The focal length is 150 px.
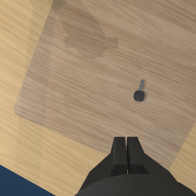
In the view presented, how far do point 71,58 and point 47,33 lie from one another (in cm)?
7.3

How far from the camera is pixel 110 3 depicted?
31.7 cm

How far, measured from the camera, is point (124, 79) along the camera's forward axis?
0.33 m

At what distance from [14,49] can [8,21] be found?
0.193ft

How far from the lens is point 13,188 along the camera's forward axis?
1.54m

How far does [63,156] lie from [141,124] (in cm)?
20.6

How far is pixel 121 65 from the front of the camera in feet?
1.08

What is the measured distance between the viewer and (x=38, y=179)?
394 millimetres

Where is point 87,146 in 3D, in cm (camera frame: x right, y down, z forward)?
(-2.5, 11.8, 36.5)

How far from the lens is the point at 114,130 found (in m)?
0.35

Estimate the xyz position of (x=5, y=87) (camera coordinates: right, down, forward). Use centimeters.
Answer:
(-20.7, -2.5, 37.5)

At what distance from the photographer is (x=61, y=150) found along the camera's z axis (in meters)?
0.38

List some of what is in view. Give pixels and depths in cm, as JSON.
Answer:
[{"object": "key", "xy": [139, 93], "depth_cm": 32.7}]

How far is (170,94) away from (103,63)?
0.548 feet

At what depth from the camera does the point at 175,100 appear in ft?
1.05

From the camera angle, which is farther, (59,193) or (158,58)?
(59,193)
